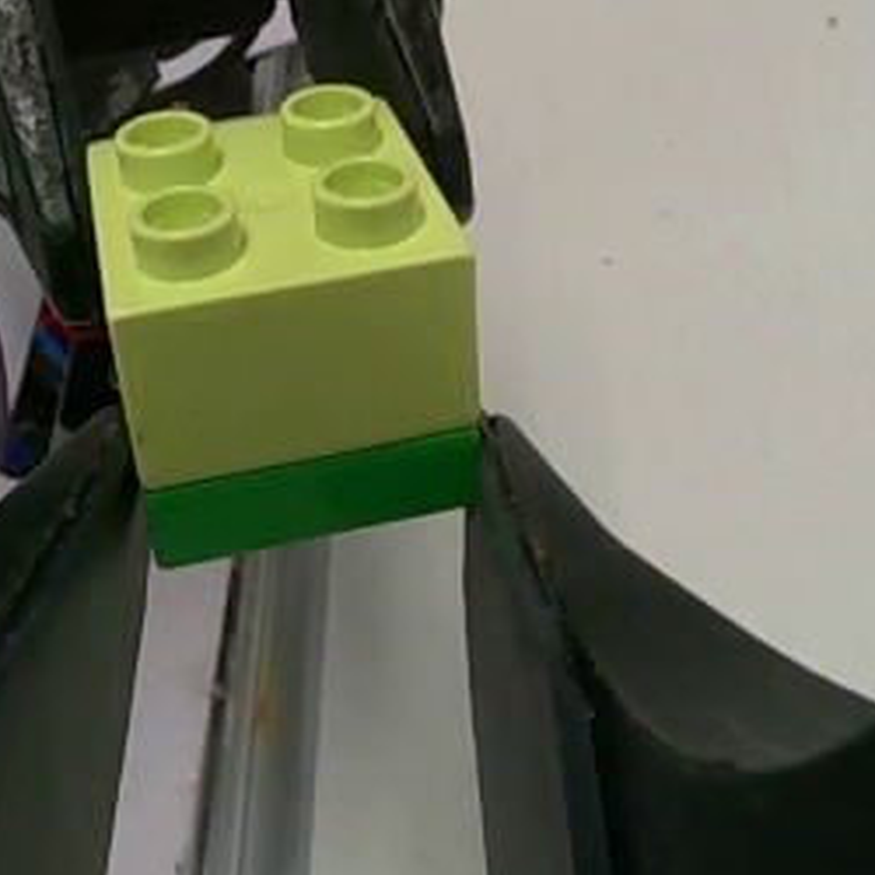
1. Kindly provide the distance between the green brick at (421, 477) and the studded yellow-green brick at (281, 250).
~1.0 in
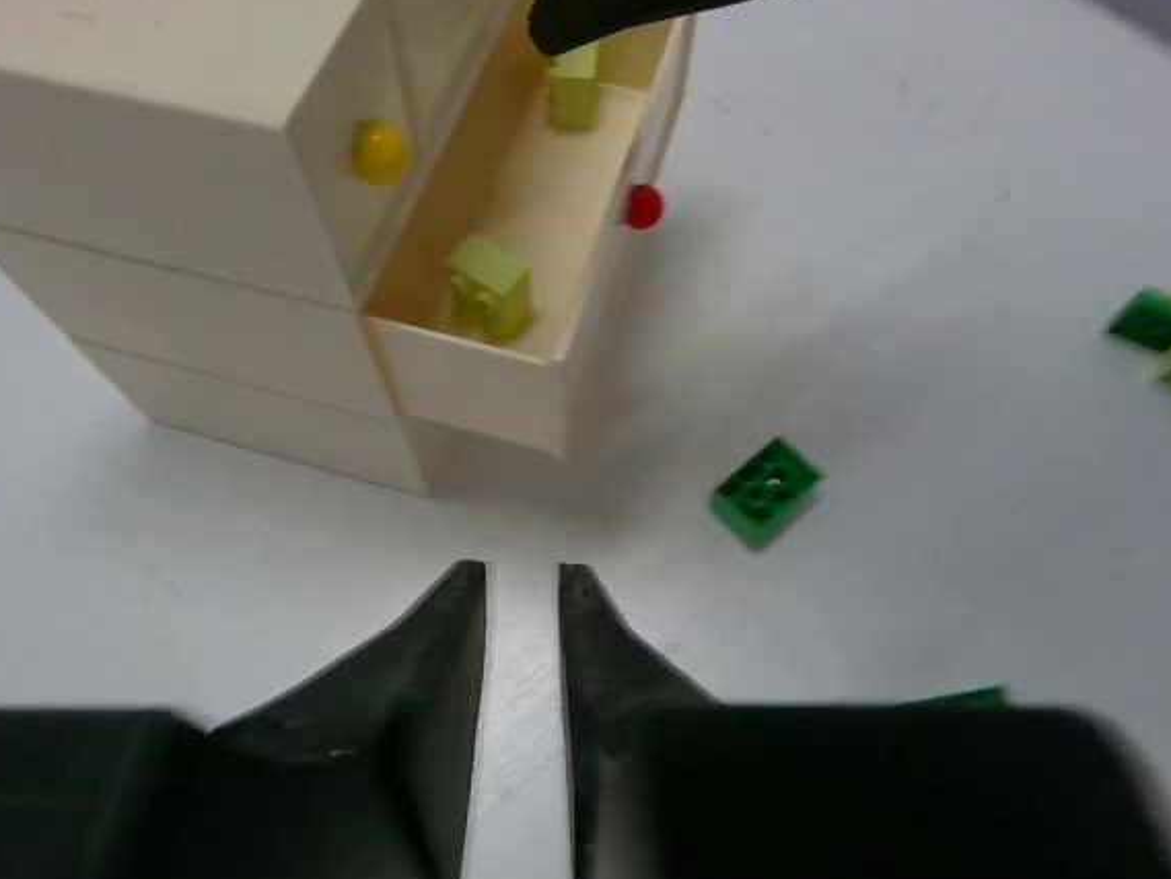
2. Kindly provide the distance between the yellow knob at (381, 151) and the green brick at (756, 501).
~9.7 in
